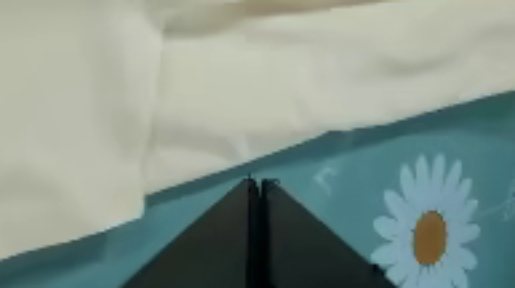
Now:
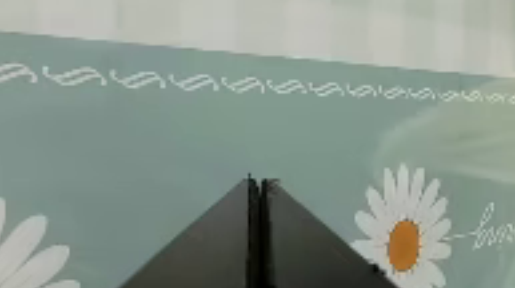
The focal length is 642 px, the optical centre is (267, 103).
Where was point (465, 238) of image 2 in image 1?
[494, 212]
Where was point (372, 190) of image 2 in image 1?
[390, 193]
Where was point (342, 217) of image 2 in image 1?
[361, 227]
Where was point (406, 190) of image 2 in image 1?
[427, 181]
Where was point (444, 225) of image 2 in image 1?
[470, 206]
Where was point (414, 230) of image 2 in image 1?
[439, 220]
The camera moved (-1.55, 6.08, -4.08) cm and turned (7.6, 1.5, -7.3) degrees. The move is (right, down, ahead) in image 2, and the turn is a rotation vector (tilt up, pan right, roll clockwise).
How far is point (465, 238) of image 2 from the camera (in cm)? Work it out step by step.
Match in image 1: (494, 212)
Lens distortion: small
With the camera's turn undone = (494, 212) rotated by (-7.6, -1.5, 7.3) degrees = (461, 329)
Disparity in y = 329 - 238 = 91 px
Pixels from centre = 329 - 103 = 226 px
Depth = (focal length × move down - pixels from centre × move ahead) / disparity = (642 × 6.08 - 226 × (-4.08)) / 91 = (3903.36 - (-922.08)) / 91 = 4825.44 / 91 = 53.0 cm
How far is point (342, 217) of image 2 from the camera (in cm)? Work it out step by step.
Match in image 1: (361, 227)
Lens distortion: small
With the camera's turn undone = (361, 227) rotated by (-7.6, -1.5, 7.3) degrees = (324, 328)
Disparity in y = 328 - 217 = 111 px
Pixels from centre = 328 - 103 = 225 px
Depth = (focal length × move down - pixels from centre × move ahead) / disparity = (642 × 6.08 - 225 × (-4.08)) / 111 = (3903.36 - (-918)) / 111 = 4821.36 / 111 = 43.4 cm
